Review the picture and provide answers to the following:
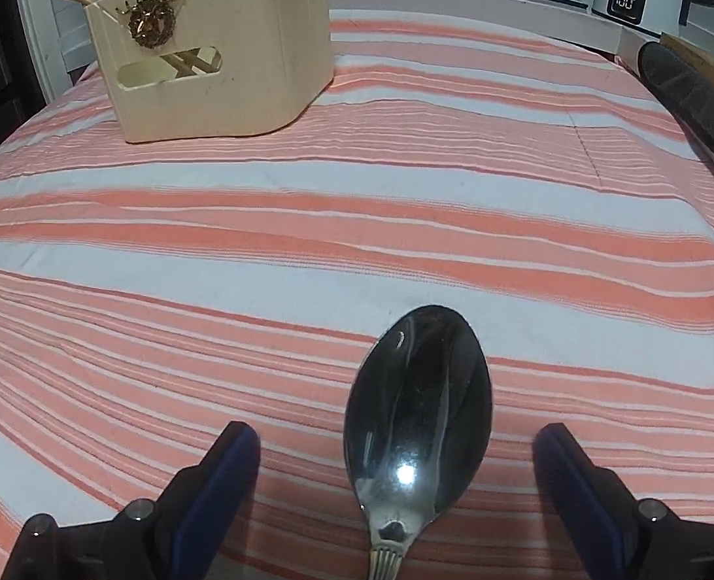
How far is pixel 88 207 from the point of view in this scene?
0.213 metres

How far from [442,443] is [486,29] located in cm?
51.2

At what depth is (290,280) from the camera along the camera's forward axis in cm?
15.5

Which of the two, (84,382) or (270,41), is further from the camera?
(270,41)

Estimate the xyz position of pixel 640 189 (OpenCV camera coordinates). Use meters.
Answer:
(0.153, -0.058, 0.175)

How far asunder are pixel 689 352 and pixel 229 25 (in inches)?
11.00

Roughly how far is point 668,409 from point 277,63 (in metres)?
0.263

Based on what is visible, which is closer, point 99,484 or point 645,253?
point 99,484

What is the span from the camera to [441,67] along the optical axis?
12.24 inches

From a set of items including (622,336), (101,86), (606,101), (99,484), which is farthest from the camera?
(101,86)

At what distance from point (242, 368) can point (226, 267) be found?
51 mm

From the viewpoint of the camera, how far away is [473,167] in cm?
19.6

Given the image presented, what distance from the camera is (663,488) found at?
8.6cm

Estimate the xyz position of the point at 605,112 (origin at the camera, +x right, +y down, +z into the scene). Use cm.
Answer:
(18.3, -14.0, 24.1)

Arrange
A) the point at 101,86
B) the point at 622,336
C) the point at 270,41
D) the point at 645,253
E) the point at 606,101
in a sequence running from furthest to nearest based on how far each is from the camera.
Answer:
the point at 101,86, the point at 606,101, the point at 270,41, the point at 645,253, the point at 622,336

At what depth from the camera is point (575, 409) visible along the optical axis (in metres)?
0.110

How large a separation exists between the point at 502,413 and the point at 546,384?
19 millimetres

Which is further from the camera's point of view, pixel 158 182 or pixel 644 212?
pixel 158 182

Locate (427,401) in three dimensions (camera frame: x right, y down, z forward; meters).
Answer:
(0.017, 0.027, 0.095)

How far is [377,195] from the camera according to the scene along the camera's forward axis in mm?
186

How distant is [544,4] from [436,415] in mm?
554

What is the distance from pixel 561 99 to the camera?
263 mm

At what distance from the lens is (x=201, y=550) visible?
0.068m
